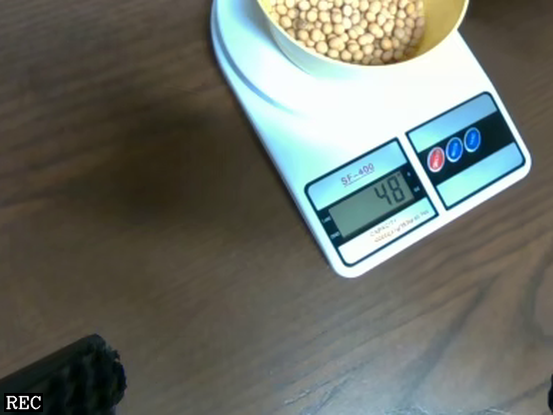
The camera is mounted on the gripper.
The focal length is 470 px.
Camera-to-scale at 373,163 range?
27.7 cm.
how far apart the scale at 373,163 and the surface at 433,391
14.3 cm.
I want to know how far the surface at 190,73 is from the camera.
31.1 cm.
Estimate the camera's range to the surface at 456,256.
28.7 cm.
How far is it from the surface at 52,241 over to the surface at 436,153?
23.5 cm.
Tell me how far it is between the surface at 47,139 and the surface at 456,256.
26.3 cm.
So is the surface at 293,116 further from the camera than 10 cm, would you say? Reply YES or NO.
YES.
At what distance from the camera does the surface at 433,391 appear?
27.0 cm.
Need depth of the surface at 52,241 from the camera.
28.8 cm.
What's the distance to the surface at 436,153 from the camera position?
28.1 cm.
